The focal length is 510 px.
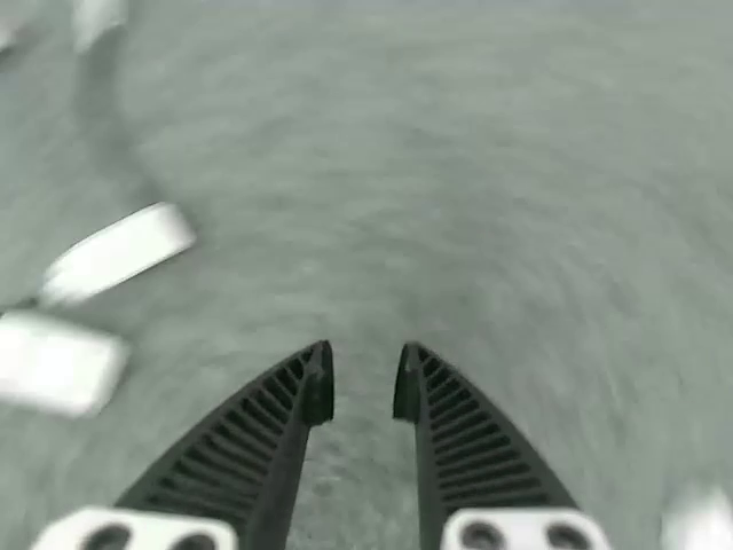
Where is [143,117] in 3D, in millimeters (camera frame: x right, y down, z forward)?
(-121, -82, 267)

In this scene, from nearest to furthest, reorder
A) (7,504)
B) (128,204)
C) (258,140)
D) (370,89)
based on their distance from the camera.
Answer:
(7,504), (128,204), (258,140), (370,89)

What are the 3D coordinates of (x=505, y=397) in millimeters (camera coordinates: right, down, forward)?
(66, 63, 269)

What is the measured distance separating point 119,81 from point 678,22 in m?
0.367

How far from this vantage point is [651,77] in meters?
0.345

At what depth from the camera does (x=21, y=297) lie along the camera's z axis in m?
0.232

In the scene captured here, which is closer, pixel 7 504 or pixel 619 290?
pixel 7 504

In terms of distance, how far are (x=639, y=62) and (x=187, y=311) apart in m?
0.326

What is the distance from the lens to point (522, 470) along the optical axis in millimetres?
90

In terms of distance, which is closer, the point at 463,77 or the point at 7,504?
the point at 7,504

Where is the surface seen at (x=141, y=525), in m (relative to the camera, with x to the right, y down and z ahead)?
(-0.033, 0.034, 0.071)

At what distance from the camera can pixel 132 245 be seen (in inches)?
9.76

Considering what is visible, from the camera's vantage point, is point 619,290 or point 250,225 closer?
point 250,225

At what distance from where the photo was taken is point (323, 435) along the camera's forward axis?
0.244 metres

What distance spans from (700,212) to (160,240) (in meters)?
0.318

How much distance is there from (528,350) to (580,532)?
0.691 feet

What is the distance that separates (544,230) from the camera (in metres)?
0.299

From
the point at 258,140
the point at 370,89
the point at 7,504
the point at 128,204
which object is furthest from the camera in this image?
the point at 370,89

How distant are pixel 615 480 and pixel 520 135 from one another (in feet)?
0.655

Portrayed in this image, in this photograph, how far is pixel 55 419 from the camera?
0.728 ft

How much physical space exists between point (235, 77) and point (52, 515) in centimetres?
22.7

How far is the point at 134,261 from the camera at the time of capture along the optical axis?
24.6 centimetres

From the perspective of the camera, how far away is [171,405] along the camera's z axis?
23.3cm
